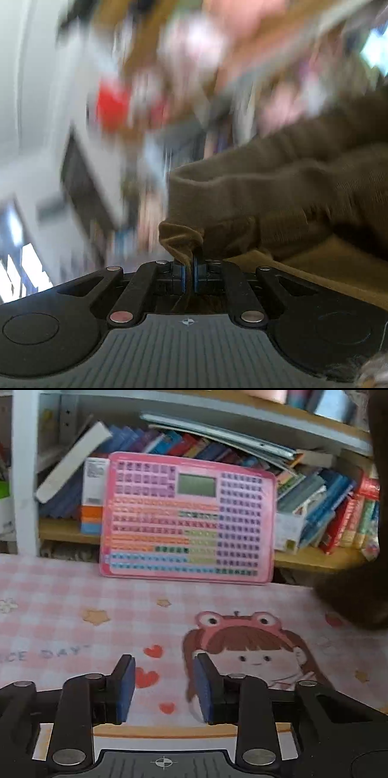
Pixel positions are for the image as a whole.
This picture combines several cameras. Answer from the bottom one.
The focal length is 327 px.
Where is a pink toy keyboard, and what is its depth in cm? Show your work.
Position in the image: (188, 519)
Edge pixels: (185, 580), (191, 459)
Size in the image = √((191 - 185)² + (580 - 459)²) = 121 px
Actual size ≈ 21.5 cm
Depth = focal length · actual size / size in the image = 327 · 21.5 / 121 = 58.1 cm
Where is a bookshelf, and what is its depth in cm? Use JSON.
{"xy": [208, 395], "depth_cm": 45.2}
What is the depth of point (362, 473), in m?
0.60
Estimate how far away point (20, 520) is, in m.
0.54
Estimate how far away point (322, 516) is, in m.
0.63
